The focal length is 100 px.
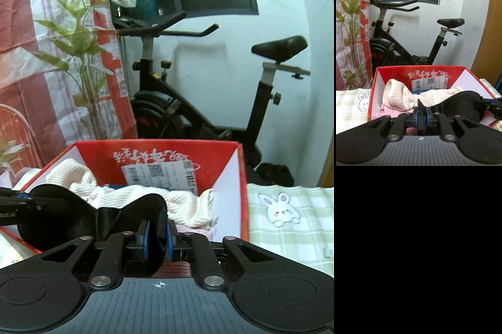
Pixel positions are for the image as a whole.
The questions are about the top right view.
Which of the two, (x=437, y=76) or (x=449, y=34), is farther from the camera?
(x=449, y=34)

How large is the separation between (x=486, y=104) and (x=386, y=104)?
8.28 inches

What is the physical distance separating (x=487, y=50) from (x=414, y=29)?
83.0 cm

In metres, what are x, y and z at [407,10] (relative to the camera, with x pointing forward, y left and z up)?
(0.806, 0.133, 0.778)

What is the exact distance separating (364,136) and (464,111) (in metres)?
0.20

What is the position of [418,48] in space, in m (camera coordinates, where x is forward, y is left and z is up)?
(1.140, 0.012, 0.429)

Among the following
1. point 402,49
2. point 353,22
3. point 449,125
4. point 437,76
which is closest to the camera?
point 449,125

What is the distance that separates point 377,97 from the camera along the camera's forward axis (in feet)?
0.64

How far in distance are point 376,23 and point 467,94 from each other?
93.0 cm

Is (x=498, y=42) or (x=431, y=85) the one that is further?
(x=498, y=42)

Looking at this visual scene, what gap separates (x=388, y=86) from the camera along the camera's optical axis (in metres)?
0.21

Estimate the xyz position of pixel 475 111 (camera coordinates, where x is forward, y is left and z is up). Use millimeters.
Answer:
(186, -130, -66)

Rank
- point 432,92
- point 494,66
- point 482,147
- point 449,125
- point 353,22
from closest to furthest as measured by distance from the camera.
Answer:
point 482,147 < point 449,125 < point 432,92 < point 353,22 < point 494,66

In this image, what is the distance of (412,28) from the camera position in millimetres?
989

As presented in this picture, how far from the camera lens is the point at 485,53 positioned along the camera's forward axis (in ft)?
1.71

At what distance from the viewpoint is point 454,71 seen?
0.33m

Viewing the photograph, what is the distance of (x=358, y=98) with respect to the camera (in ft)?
1.02

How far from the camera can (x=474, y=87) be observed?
0.28m

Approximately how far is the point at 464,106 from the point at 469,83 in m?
0.13

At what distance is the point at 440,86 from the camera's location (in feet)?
1.14

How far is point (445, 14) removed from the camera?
86.9cm

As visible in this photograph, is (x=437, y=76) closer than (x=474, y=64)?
Yes

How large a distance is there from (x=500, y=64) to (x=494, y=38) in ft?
0.81
